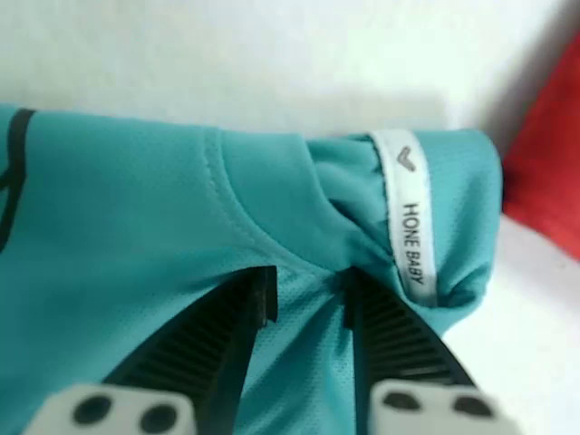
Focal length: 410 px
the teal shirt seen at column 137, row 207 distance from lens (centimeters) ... 10.5
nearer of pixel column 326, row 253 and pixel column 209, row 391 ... pixel column 209, row 391
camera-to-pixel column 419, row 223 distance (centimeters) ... 10.2
